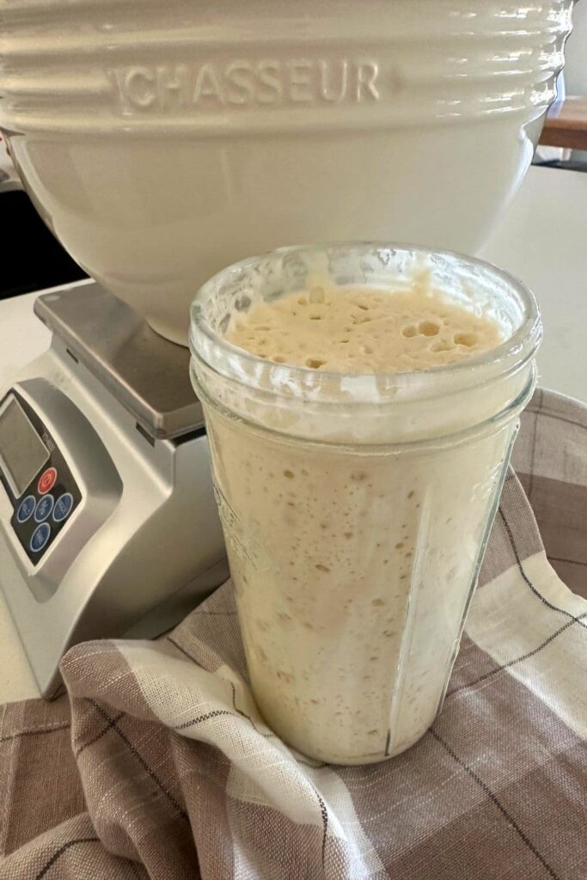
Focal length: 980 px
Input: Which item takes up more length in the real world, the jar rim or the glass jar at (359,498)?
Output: The glass jar.
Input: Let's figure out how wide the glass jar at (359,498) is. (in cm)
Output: 7.4cm.
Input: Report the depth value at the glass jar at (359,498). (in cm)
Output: 23.8cm.
